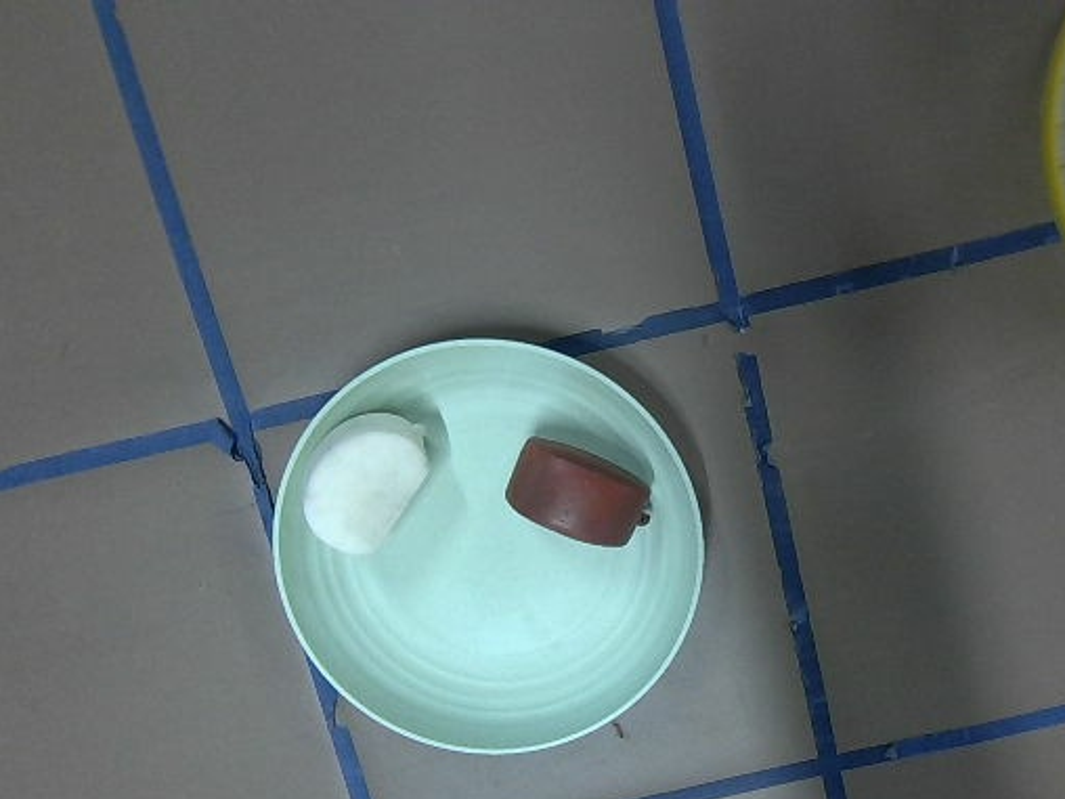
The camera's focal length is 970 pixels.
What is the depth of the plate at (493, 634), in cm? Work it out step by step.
Real span ≈ 20.5 cm
Opposite edges: (273, 546), (703, 546)
Span in pixels = 703 - 273 = 430 px
Distance from the camera = focal length · real span / span in pixels = 970 · 20.5 / 430 = 46.2 cm
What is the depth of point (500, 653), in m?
0.491
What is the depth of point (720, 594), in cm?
49.2
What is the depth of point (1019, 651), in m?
0.502
